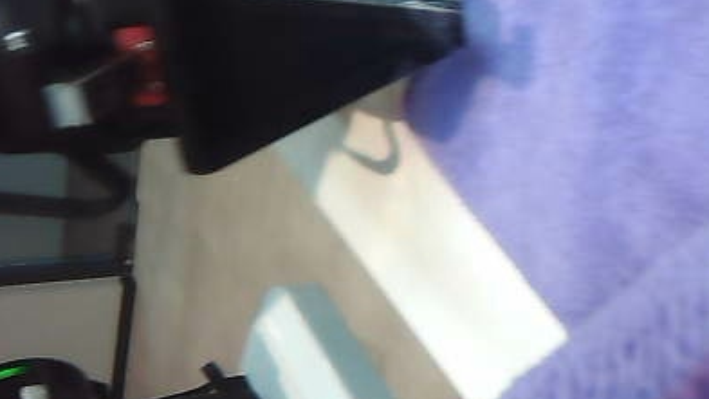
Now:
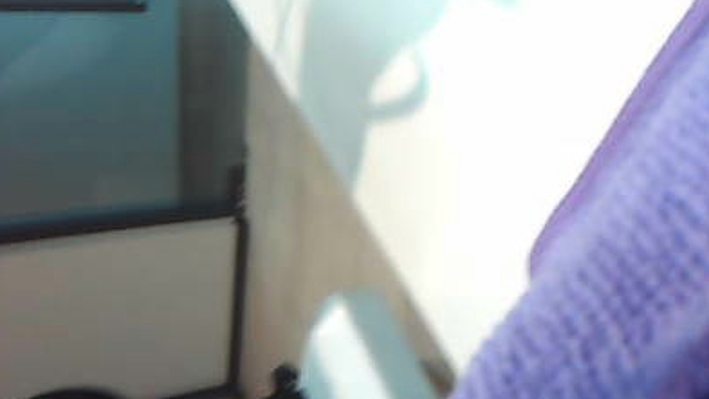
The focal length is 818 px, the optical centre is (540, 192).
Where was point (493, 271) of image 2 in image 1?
[446, 237]
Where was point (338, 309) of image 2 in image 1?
[283, 300]
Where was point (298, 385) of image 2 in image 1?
[237, 373]
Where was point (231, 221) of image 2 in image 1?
[117, 280]
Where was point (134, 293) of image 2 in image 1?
[5, 356]
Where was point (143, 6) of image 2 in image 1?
hidden
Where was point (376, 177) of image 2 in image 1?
[337, 174]
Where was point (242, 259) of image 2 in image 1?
[126, 320]
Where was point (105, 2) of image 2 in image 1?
out of view
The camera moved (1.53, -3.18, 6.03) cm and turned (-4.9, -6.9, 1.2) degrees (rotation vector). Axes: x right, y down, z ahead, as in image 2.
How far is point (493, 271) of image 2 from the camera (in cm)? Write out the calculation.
Same point in image 1: (446, 237)
Lens distortion: small
Corrected for the turn = (446, 237) rotated by (4.9, 6.9, -1.2) degrees = (545, 168)
Parallax in y = 168 − 271 = -103 px
Pixels from centre = 168 − 192 = -24 px
Depth = (focal length × move down − pixels from centre × move ahead) / parallax = (818 × (-3.18) − (-24) × 6.03) / (-103) = (-2601.24 − (-144.72)) / (-103) = -2456.52 / (-103) = 23.8 cm
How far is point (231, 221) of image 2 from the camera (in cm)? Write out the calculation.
Same point in image 1: (117, 280)
Lens distortion: small
Corrected for the turn = (117, 280) rotated by (4.9, 6.9, -1.2) degrees = (238, 214)
Parallax in x = 238 − 231 = 7 px, too small to triangulate
Depth ≈ 369.6 cm
